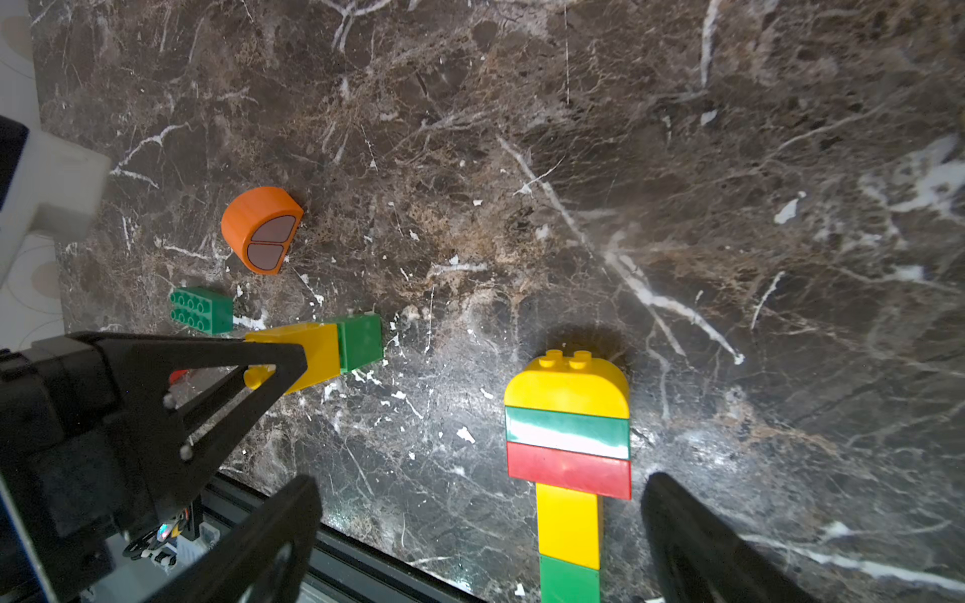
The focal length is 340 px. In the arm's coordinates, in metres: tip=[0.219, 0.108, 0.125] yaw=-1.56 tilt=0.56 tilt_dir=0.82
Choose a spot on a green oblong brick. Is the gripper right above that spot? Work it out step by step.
Green oblong brick: pixel (584, 434)
Going straight down, the gripper lands at: (553, 391)
Gap right in the picture ~ 0.016 m
Gap up in the picture ~ -0.018 m
Picture right, in the arm's axes = (cos(yaw), sin(yaw)) = (cos(-1.56), sin(-1.56)) = (0.011, -1.000)
Picture up, in the arm's axes = (-sin(yaw), cos(yaw)) = (1.000, 0.011)
Move = gap right * picture right + gap up * picture up = 0.016 * (0.011, -1.000) + (-0.018) * (1.000, 0.011) = (-0.018, -0.016) m
Goal = tip + move = (0.219, 0.108) + (-0.018, -0.016) = (0.201, 0.092) m
Length of the move = sqrt((-0.018)**2 + (-0.016)**2) = 0.024 m
Lined up (within 0.02 m)? 0.024 >= 0.02, so no
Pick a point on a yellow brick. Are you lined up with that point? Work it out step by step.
Yellow brick: pixel (568, 509)
Going straight down, the gripper lands at: (553, 391)
Gap right in the picture ~ 0.008 m
Gap up in the picture ~ -0.059 m
Picture right, in the arm's axes = (cos(yaw), sin(yaw)) = (cos(-1.56), sin(-1.56)) = (0.011, -1.000)
Picture up, in the arm's axes = (-sin(yaw), cos(yaw)) = (1.000, 0.011)
Move = gap right * picture right + gap up * picture up = 0.008 * (0.011, -1.000) + (-0.059) * (1.000, 0.011) = (-0.059, -0.009) m
Goal = tip + move = (0.219, 0.108) + (-0.059, -0.009) = (0.160, 0.099) m
Length of the move = sqrt((-0.059)**2 + (-0.009)**2) = 0.060 m
Lined up (within 0.02 m)? 0.060 >= 0.02, so no
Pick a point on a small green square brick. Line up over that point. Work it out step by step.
Small green square brick: pixel (568, 581)
Going straight down, the gripper lands at: (553, 391)
Gap right in the picture ~ 0.010 m
Gap up in the picture ~ -0.096 m
Picture right, in the arm's axes = (cos(yaw), sin(yaw)) = (cos(-1.56), sin(-1.56)) = (0.011, -1.000)
Picture up, in the arm's axes = (-sin(yaw), cos(yaw)) = (1.000, 0.011)
Move = gap right * picture right + gap up * picture up = 0.010 * (0.011, -1.000) + (-0.096) * (1.000, 0.011) = (-0.096, -0.011) m
Goal = tip + move = (0.219, 0.108) + (-0.096, -0.011) = (0.123, 0.097) m
Length of the move = sqrt((-0.096)**2 + (-0.011)**2) = 0.097 m
Lined up to begin with (within 0.02 m)? 0.097 >= 0.02, so no
